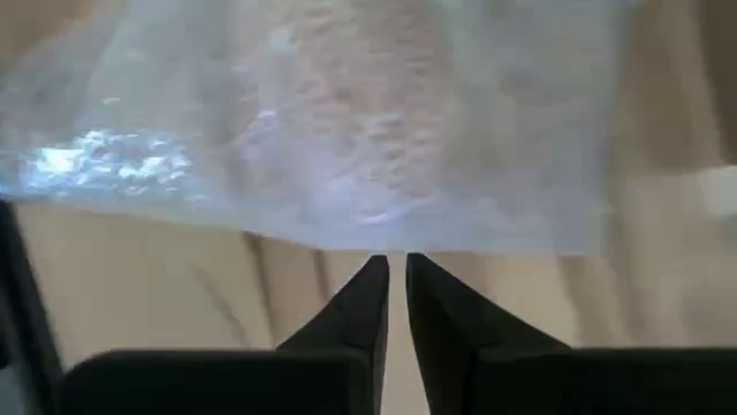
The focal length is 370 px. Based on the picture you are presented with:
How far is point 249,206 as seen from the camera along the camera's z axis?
0.656 ft

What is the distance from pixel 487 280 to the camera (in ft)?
0.743

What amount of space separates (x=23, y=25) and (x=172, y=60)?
0.068m

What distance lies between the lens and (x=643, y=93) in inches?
10.11

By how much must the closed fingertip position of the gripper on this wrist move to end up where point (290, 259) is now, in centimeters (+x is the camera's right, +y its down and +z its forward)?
(-5.3, 0.9, 9.4)

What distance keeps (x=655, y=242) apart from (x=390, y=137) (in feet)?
0.652

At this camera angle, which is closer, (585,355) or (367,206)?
(585,355)

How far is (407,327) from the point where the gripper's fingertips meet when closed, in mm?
117

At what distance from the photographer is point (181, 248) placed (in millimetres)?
192

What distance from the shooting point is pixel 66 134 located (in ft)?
0.602

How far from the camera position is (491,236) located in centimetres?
22.8

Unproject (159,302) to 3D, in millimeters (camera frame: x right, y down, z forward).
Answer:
(-106, 47, 188)

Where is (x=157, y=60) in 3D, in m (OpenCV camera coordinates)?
(-0.110, -0.078, 0.193)

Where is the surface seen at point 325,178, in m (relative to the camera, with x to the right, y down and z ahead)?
(-0.024, -0.017, 0.209)

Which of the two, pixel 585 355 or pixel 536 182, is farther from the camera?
pixel 536 182

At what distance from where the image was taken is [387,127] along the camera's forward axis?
8.56 inches

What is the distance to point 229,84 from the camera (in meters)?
0.200

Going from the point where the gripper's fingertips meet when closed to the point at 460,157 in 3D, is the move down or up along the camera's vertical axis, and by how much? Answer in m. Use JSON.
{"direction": "up", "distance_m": 0.050}

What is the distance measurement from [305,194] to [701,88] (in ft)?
0.960

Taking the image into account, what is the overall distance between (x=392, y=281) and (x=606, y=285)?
146 millimetres

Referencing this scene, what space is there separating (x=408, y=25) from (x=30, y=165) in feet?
0.696

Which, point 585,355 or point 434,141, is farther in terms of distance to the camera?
point 434,141

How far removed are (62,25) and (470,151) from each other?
0.226 meters

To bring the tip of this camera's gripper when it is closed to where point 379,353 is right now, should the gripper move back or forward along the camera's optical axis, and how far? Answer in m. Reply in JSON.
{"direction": "back", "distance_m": 0.047}

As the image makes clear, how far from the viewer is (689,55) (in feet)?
0.874
